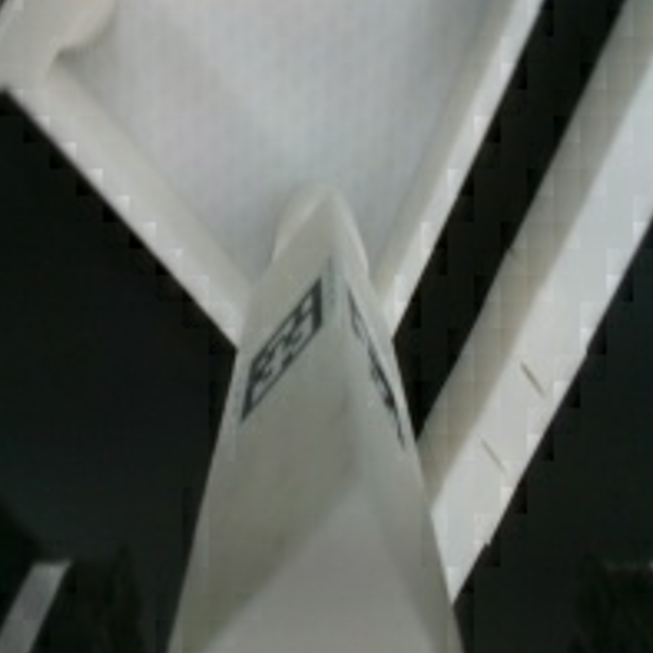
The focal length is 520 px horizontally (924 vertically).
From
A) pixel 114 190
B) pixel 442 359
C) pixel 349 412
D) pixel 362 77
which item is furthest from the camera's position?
pixel 442 359

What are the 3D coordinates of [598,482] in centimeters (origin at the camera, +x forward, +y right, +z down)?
(22.2, 11.4, 3.7)

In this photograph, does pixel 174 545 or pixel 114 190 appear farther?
pixel 174 545

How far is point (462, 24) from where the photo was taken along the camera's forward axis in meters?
0.182

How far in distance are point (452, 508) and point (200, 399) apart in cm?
10.0

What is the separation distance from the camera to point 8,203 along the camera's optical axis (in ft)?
0.628

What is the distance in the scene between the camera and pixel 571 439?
21.8 centimetres

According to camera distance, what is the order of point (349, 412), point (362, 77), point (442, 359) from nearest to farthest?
point (349, 412)
point (362, 77)
point (442, 359)

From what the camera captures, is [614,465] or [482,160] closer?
[482,160]

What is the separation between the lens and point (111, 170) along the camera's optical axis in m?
0.165

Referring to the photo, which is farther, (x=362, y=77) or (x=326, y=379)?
(x=362, y=77)

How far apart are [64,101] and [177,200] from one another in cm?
4.0

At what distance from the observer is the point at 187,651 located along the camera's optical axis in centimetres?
6.9

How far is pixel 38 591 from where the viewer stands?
0.251 feet

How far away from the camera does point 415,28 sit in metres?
0.182

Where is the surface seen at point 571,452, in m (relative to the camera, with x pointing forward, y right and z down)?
(0.219, 0.102, 0.029)

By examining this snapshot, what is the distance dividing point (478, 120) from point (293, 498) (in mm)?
124

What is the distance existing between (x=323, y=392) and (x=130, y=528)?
16.3 cm

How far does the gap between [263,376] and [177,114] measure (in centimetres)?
9.6

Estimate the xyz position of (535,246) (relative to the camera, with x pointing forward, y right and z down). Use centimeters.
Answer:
(18.9, 7.5, -1.6)

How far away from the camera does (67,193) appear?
192 mm

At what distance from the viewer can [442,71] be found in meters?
0.185

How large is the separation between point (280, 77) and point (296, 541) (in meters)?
0.136
